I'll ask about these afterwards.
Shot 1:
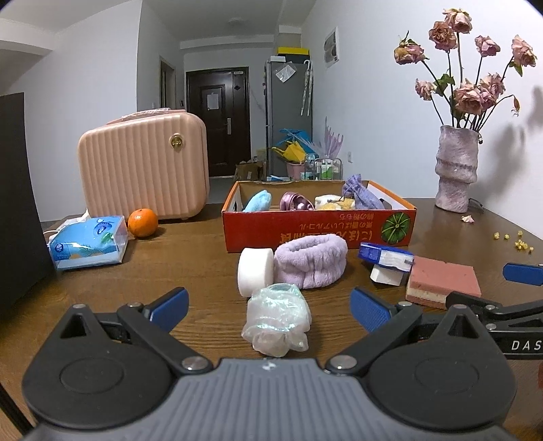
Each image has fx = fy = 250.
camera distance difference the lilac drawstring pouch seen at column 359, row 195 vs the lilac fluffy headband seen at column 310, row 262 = 14cm
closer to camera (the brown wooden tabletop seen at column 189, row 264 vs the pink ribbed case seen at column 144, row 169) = the brown wooden tabletop
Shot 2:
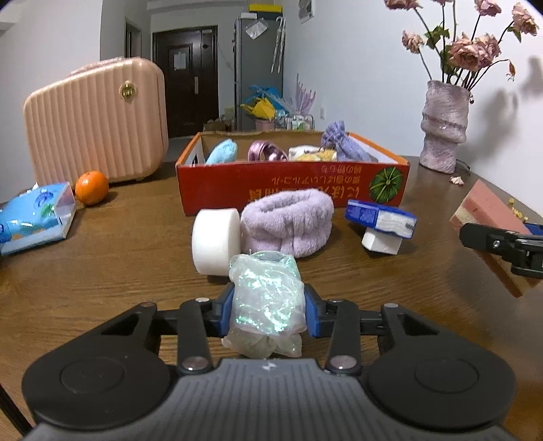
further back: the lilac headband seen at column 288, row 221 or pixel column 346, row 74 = pixel column 346, row 74
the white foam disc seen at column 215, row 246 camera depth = 19cm
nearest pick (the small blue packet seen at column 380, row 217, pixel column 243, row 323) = pixel column 243, row 323
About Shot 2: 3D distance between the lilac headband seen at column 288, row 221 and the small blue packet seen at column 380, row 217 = 9cm
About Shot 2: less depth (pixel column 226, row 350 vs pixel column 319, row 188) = pixel column 226, row 350
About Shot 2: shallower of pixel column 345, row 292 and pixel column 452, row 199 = pixel column 345, row 292
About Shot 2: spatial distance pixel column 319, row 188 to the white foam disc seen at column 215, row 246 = 18cm
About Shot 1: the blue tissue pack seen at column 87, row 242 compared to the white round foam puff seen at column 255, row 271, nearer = the white round foam puff
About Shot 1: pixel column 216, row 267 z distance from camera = 36cm
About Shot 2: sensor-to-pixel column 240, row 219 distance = 23cm
